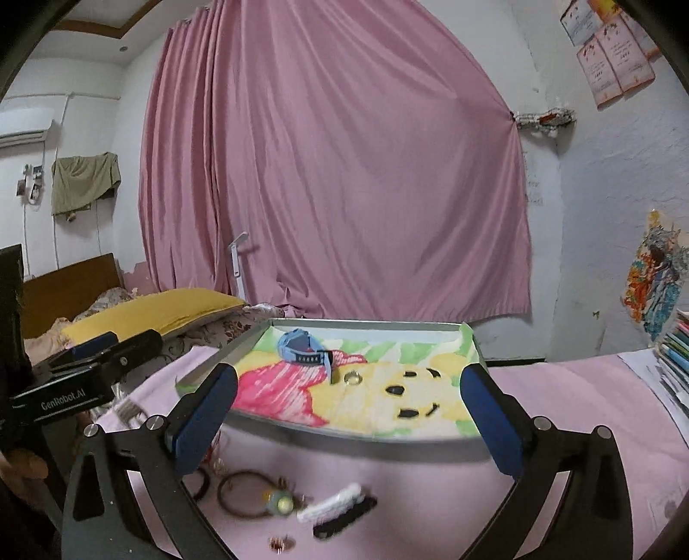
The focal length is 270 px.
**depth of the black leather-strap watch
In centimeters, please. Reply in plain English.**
I can't tell, because I don't see any black leather-strap watch.

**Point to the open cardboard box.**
I can't spot any open cardboard box.

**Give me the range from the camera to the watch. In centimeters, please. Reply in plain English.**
Roughly 38.2 centimetres.

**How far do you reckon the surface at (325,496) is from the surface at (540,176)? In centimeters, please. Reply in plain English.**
Roughly 141.9 centimetres in a straight line.

